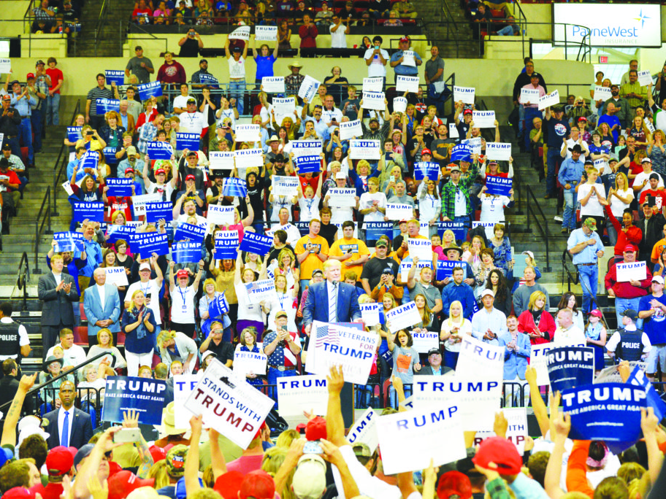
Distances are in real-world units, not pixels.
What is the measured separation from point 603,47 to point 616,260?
13915 mm

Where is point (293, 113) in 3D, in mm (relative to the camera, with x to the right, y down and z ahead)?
(-839, -2873, 19635)

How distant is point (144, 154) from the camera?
1788 cm

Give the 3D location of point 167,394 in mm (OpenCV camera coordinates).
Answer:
(-1497, 1312, 8439)

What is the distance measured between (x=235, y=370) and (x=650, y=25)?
69.1 feet

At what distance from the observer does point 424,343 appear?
41.6ft

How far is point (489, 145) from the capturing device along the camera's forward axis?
1775cm

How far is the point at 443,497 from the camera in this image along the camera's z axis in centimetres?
466

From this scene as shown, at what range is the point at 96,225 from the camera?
49.9 ft

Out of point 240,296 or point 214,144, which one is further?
point 214,144

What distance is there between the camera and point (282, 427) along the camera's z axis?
1071cm

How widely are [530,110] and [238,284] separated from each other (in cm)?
1009

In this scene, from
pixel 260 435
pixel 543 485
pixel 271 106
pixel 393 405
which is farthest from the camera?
pixel 271 106

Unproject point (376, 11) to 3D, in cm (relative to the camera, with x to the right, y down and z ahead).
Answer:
(120, -660, 2575)

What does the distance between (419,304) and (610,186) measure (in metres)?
5.99

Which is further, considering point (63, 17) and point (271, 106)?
point (63, 17)

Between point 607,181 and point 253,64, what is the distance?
9.93 meters

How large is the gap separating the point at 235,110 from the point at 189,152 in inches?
126

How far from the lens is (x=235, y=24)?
2533 centimetres

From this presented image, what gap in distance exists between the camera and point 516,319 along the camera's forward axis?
1301cm

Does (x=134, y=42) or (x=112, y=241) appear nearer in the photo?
(x=112, y=241)

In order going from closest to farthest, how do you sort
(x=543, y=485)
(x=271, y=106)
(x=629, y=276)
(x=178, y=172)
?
(x=543, y=485) < (x=629, y=276) < (x=178, y=172) < (x=271, y=106)

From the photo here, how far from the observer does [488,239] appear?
15.5 meters
